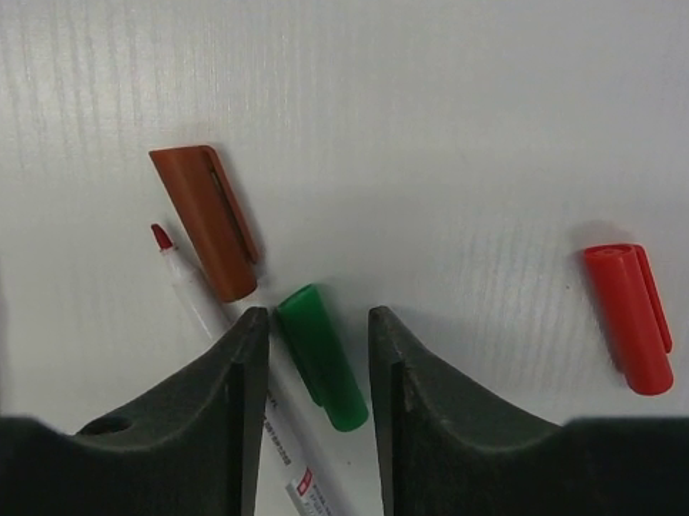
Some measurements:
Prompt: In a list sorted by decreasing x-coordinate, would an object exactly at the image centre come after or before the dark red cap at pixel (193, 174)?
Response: before

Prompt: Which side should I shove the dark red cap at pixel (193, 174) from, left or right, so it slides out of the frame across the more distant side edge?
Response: left

